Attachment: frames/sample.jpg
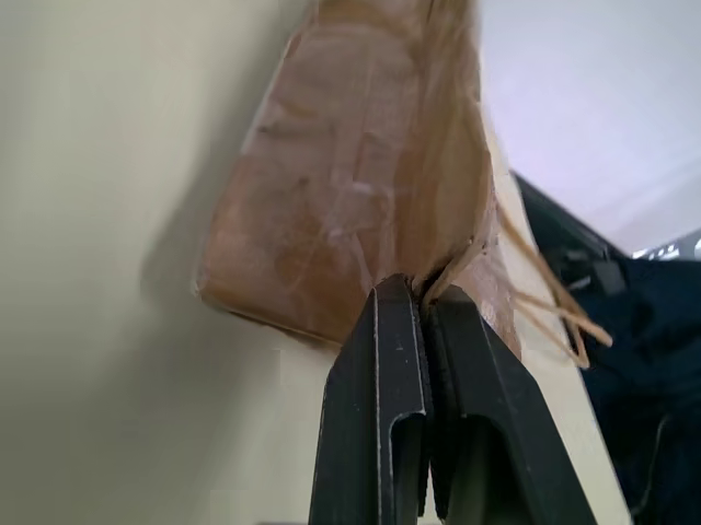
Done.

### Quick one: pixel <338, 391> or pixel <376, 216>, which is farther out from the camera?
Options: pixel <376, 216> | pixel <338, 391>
pixel <376, 216>

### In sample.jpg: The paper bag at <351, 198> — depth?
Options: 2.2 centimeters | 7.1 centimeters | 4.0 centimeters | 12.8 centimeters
12.8 centimeters

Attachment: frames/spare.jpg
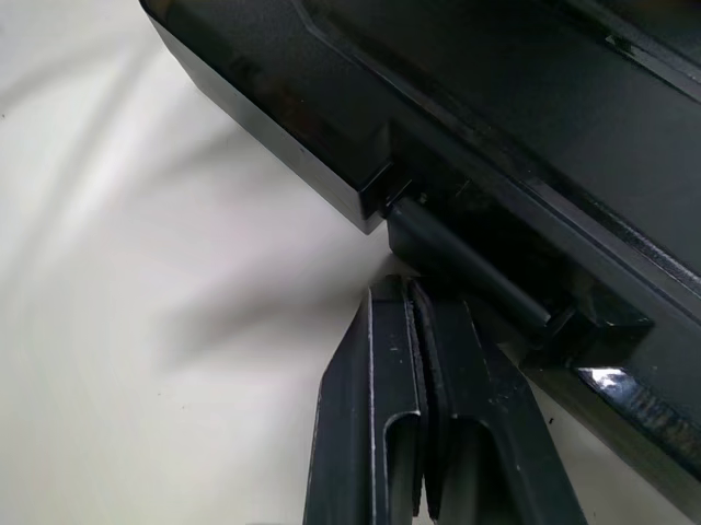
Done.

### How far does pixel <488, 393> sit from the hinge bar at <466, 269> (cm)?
2.4 centimeters

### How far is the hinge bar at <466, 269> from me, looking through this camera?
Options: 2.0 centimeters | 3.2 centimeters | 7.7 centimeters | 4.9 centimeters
7.7 centimeters

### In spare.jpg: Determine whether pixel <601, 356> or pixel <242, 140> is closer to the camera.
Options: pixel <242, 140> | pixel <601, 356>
pixel <601, 356>

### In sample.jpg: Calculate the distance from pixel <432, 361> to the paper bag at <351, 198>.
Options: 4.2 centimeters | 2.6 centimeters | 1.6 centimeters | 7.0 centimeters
7.0 centimeters

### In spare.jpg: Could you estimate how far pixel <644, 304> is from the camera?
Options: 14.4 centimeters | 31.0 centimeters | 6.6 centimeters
6.6 centimeters

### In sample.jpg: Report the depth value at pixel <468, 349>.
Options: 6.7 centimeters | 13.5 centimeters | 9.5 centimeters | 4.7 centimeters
6.7 centimeters

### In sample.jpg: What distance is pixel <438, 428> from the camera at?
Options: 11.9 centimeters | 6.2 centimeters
6.2 centimeters

